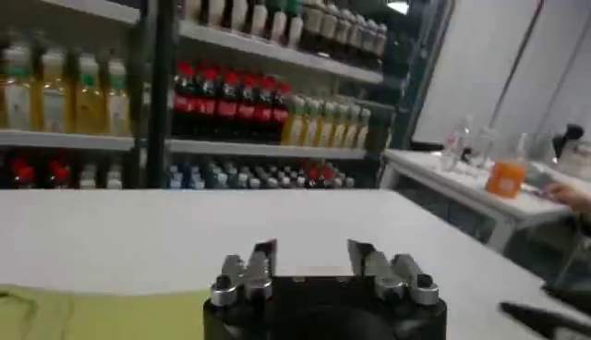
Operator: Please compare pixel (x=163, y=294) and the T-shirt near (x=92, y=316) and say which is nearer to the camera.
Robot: T-shirt near (x=92, y=316)
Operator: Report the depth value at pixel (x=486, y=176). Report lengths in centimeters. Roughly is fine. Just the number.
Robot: 126
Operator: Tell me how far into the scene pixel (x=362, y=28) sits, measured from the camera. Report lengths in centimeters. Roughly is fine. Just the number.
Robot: 126
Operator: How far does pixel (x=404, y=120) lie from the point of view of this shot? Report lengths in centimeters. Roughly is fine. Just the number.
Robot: 249
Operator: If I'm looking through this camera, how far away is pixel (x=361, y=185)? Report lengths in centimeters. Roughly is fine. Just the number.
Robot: 151
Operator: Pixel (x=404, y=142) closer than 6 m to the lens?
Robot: Yes
